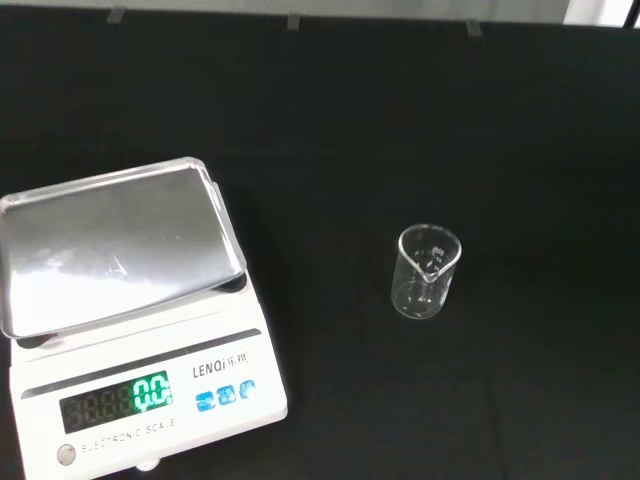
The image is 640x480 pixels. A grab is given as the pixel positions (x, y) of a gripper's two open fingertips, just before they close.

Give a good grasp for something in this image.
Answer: [[383, 255], [465, 277]]

